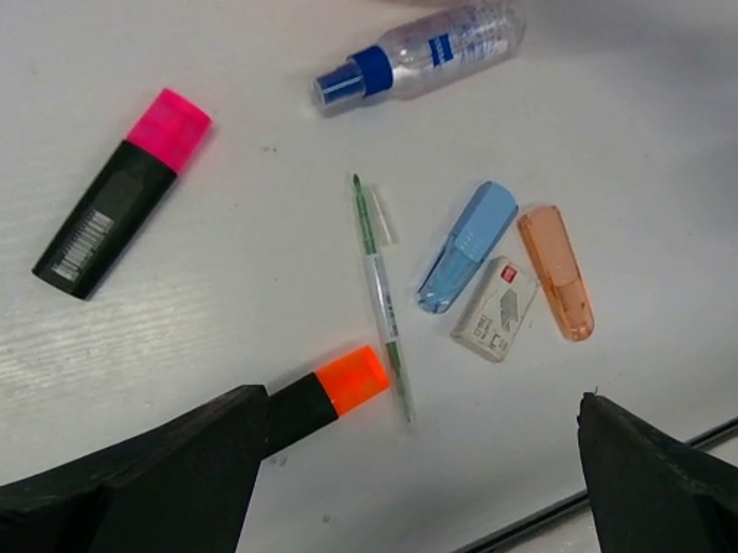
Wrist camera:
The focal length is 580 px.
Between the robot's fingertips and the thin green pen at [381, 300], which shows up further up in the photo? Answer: the thin green pen at [381, 300]
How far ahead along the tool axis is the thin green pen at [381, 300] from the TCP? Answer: 5.3 inches
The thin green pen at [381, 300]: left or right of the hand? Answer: left
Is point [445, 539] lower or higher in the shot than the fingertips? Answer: lower
